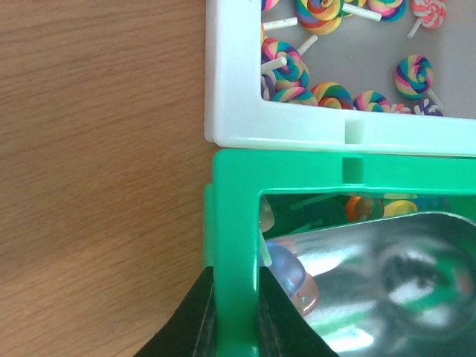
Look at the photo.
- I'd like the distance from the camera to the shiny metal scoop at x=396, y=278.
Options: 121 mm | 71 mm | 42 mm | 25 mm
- 121 mm
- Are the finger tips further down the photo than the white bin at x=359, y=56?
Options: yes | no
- yes
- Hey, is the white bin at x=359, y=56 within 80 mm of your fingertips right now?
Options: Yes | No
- No
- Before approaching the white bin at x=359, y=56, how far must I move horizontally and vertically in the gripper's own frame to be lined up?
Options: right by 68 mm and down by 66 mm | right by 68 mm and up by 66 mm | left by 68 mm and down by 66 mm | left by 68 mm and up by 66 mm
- right by 68 mm and up by 66 mm
